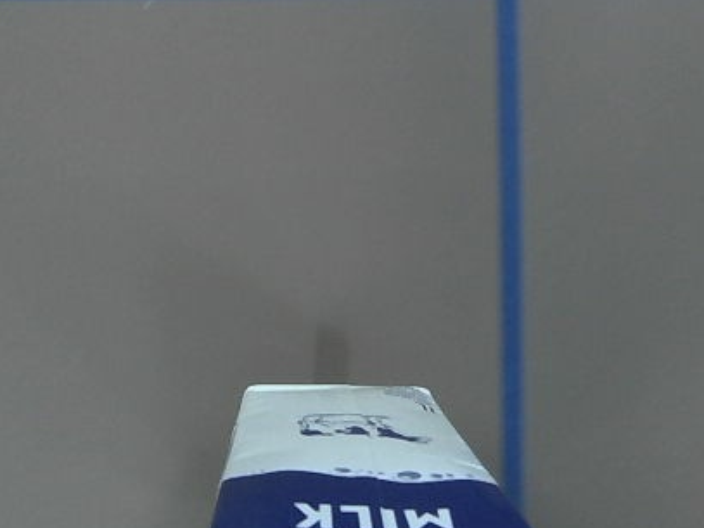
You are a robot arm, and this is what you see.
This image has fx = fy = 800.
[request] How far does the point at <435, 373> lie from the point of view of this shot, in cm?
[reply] Roughly 38.0 centimeters from the viewpoint.
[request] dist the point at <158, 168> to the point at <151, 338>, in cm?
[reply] The distance is about 7.7 centimeters.
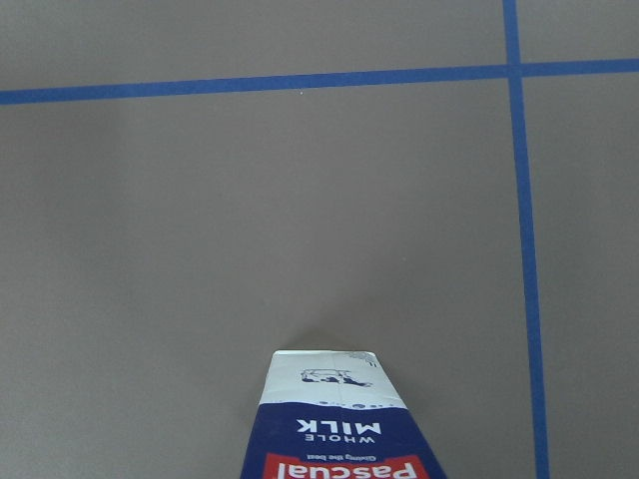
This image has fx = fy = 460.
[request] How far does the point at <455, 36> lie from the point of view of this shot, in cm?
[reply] Roughly 34.0 centimeters from the viewpoint.
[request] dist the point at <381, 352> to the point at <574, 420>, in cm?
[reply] The distance is about 15.2 centimeters.
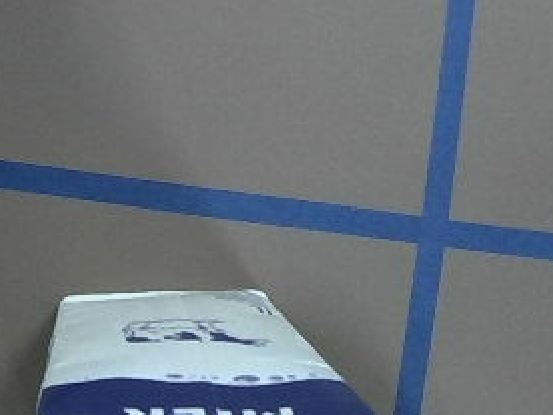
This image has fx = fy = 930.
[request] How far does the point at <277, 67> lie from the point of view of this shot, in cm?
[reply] Roughly 33.3 centimeters from the viewpoint.
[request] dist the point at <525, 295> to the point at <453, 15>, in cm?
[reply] The distance is about 10.6 centimeters.
